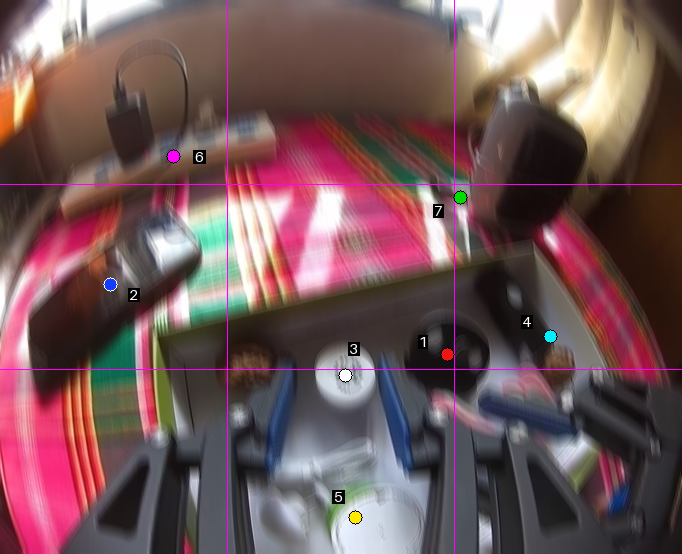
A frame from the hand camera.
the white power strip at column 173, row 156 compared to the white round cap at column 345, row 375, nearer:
white round cap
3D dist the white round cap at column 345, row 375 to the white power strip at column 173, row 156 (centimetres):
25.2
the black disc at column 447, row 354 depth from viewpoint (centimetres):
12.5
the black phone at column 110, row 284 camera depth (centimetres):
13.2
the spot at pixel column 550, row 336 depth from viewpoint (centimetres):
13.5
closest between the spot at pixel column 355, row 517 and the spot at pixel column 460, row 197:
spot at pixel column 355, row 517
